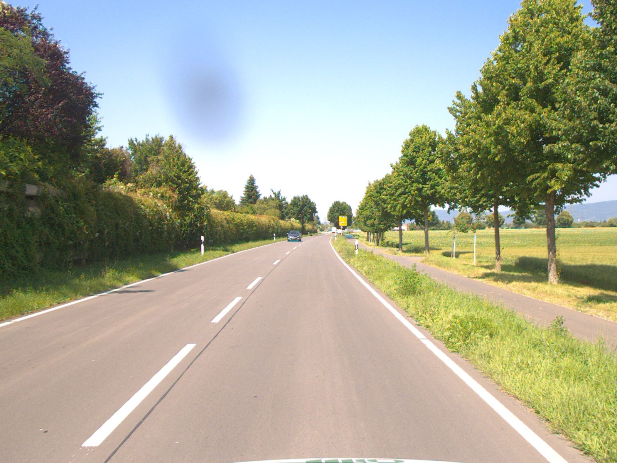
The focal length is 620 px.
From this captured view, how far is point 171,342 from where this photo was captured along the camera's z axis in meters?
8.59

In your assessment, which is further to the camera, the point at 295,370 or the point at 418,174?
the point at 418,174

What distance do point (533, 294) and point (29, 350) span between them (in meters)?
17.6

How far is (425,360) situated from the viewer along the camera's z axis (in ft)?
24.6

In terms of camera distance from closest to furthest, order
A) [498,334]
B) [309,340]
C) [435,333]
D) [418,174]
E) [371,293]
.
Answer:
[498,334], [309,340], [435,333], [371,293], [418,174]

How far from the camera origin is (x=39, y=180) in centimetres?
1778

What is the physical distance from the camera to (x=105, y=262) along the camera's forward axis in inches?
899

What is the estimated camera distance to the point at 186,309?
12.2m

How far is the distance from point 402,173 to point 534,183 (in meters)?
30.7

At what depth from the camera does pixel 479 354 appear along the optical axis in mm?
7642

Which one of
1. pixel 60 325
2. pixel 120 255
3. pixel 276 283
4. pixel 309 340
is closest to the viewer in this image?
pixel 309 340

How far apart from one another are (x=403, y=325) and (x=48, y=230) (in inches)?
461

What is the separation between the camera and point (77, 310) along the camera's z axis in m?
12.1

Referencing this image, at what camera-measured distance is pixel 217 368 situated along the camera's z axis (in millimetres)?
6980

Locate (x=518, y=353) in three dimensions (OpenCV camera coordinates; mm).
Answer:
(2464, 1361, 7261)

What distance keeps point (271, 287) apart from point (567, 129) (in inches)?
351

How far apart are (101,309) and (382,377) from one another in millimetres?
7327

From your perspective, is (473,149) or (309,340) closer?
(309,340)

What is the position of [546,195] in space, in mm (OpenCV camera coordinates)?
(9743, -1411, 25288)

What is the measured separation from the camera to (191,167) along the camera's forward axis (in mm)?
38699

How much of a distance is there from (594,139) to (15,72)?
51.0 feet

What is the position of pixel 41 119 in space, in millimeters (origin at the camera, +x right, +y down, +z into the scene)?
(-7680, -3062, 18039)

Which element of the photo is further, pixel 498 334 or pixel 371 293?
pixel 371 293
